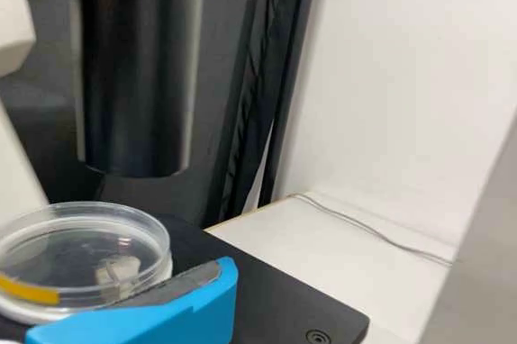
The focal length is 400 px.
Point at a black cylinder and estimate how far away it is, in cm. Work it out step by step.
Pixel: (137, 54)
Endpoints: (81, 86), (195, 86)
Size in pixels = 195 - 81 = 114 px
Actual size: about 4.2 cm
Depth = focal length * actual size / size in pixels = 400 * 4.2 / 114 = 14.7 cm
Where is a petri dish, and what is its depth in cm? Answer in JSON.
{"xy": [69, 258], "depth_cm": 21.8}
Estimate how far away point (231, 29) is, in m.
0.83
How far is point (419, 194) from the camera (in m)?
0.76
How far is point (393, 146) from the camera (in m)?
0.76
